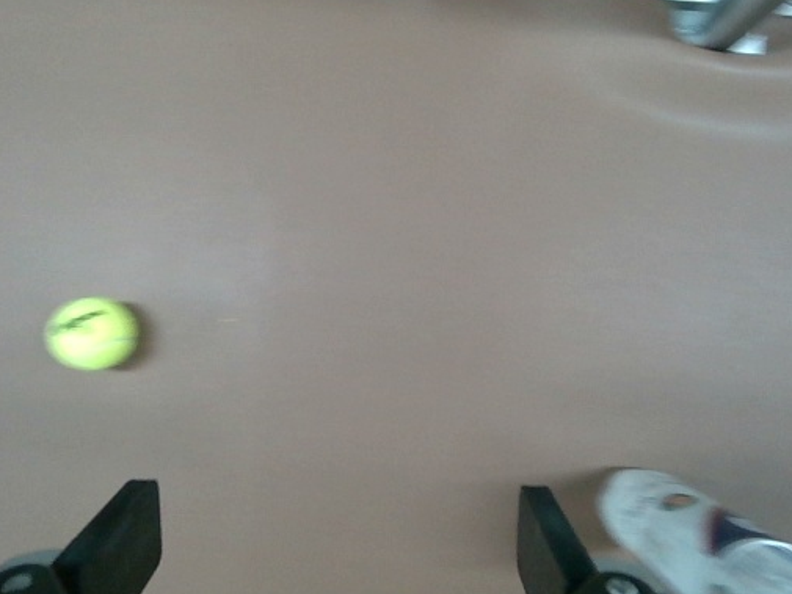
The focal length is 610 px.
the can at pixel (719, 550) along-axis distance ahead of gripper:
9.0 in.
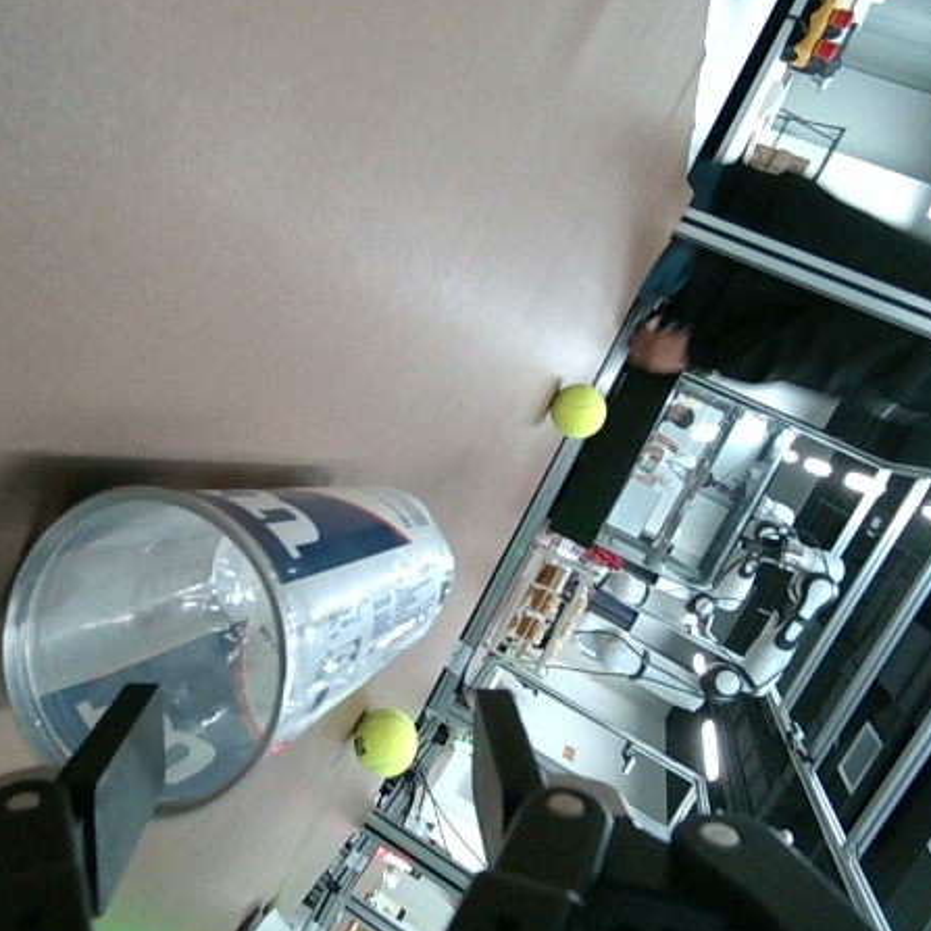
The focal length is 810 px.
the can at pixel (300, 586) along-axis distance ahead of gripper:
1.0 in.
